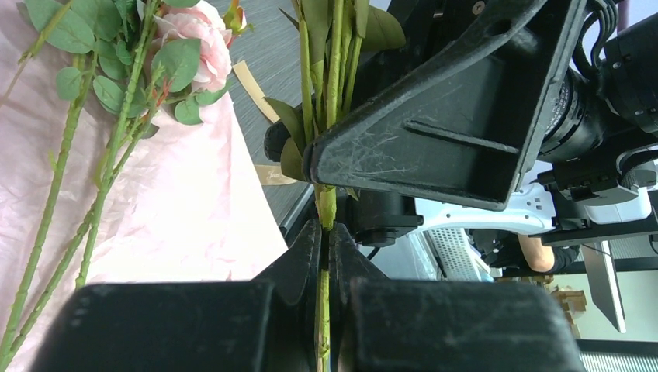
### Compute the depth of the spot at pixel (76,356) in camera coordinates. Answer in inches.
About 1 inch.

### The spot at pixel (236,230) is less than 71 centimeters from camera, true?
yes

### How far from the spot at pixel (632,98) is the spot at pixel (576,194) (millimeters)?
Looks like 91 millimeters.

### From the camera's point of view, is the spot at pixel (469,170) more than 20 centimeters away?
no

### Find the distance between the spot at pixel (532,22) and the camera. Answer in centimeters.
It's 13 centimeters away.

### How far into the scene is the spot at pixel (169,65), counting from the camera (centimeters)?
The depth is 29 centimeters.

